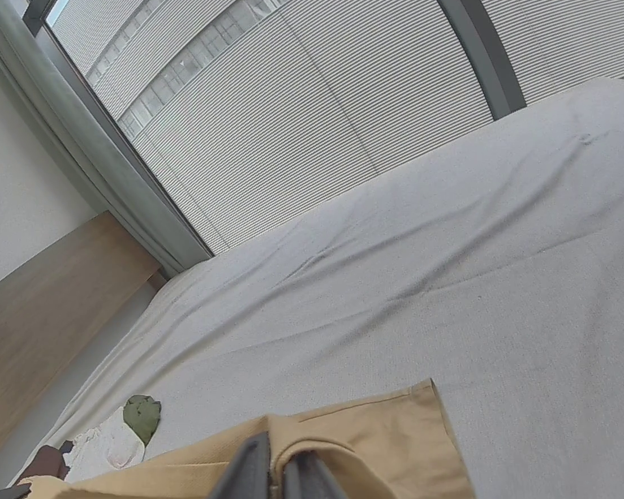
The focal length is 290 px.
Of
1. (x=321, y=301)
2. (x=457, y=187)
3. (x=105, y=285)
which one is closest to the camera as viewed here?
(x=321, y=301)

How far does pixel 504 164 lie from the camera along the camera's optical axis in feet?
1.807

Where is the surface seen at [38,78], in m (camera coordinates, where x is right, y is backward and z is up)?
(-1.147, -0.852, 0.797)

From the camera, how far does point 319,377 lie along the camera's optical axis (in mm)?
343

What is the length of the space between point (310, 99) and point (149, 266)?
1030 mm

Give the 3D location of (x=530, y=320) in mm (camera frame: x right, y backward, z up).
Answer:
(221, -254, -64)

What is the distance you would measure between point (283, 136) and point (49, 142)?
111.1cm

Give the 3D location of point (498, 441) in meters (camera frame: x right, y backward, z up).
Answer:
(0.150, -0.180, -0.142)

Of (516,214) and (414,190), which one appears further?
(414,190)

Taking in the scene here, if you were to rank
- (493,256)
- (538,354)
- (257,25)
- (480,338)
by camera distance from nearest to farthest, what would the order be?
(538,354), (480,338), (493,256), (257,25)

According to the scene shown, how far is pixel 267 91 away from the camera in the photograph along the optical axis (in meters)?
1.024

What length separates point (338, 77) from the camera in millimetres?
974

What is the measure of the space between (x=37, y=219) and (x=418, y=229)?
1.390m

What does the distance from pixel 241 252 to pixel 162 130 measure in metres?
0.666

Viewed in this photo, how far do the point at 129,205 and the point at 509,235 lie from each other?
52.88 inches

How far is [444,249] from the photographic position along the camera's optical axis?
0.428 metres

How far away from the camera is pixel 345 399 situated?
11.61 inches

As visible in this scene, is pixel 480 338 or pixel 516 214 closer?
pixel 480 338

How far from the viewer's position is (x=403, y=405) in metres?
0.253

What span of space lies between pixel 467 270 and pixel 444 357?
0.452ft

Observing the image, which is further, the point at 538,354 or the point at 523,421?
the point at 538,354

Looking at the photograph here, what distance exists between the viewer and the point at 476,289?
0.329 m

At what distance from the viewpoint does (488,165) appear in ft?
1.917
